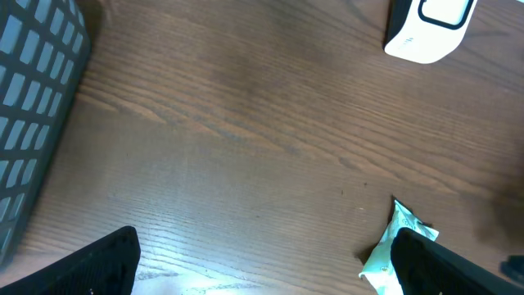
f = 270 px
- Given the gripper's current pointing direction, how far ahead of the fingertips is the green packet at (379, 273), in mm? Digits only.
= 190
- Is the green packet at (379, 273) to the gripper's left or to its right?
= right
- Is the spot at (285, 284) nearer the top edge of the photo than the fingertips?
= no
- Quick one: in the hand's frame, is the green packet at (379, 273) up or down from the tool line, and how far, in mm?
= 255 down
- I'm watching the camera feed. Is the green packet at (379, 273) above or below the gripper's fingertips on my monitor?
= below
